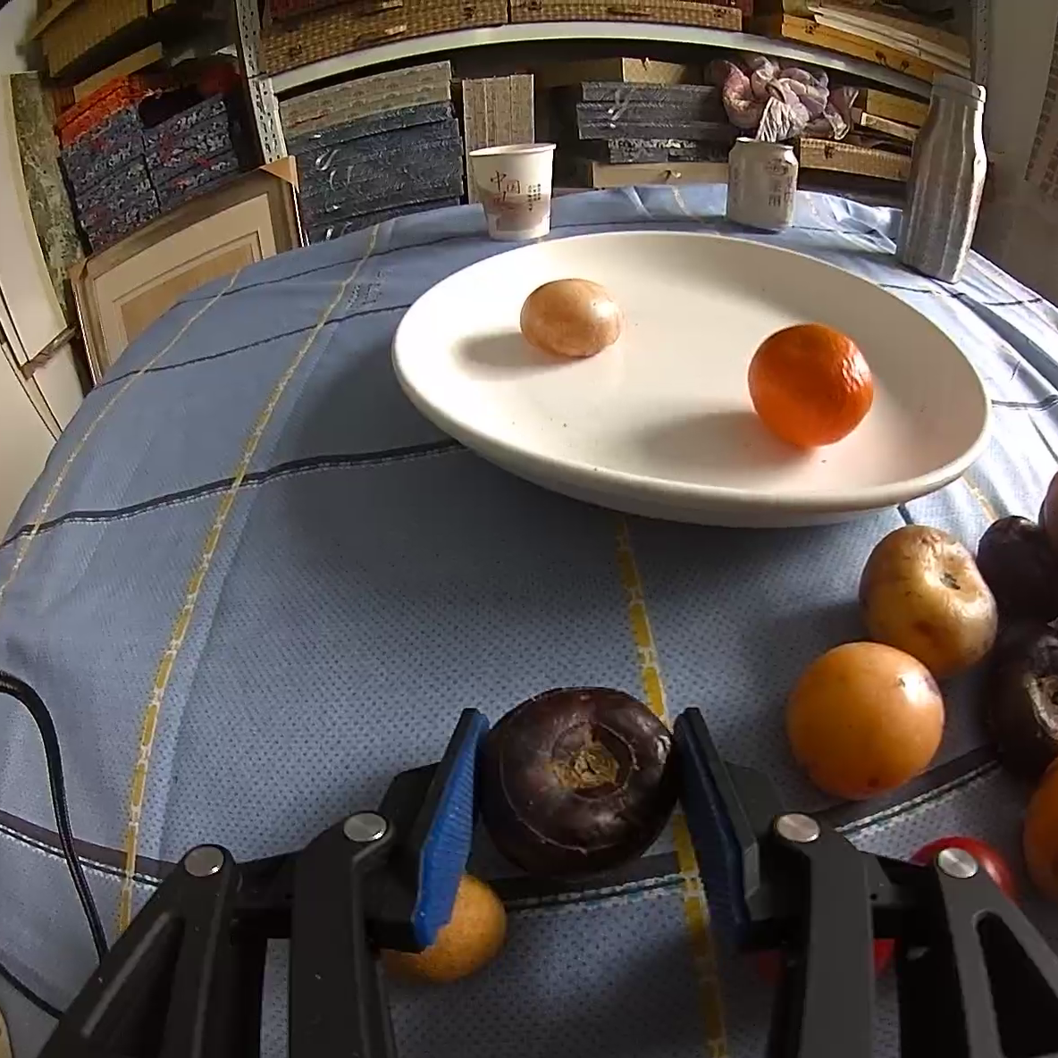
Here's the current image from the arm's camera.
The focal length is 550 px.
Which thirds line could the blue cloth at (256, 586) reach without crossing the centre of the frame: left or right? Answer: Left.
If someone said the orange at (812, 385) is farther from the camera than the dark fruit at (575, 780), would they be right or wrong? Answer: Right.
If this photo were rotated 180 degrees, which would then sit nearer the bottom edge, the orange at (812, 385) or the dark fruit at (575, 780)? Answer: The orange.
